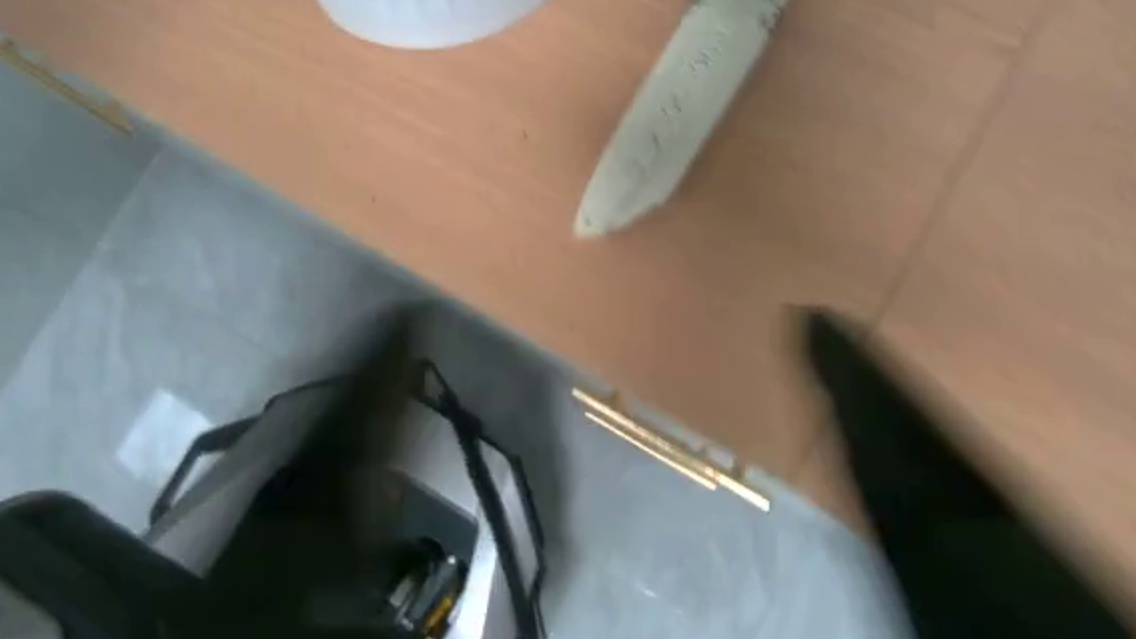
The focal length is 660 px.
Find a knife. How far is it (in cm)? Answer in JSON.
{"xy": [690, 103], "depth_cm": 32.1}
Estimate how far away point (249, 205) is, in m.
1.159
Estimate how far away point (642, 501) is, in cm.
101.3
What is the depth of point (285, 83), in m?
0.341
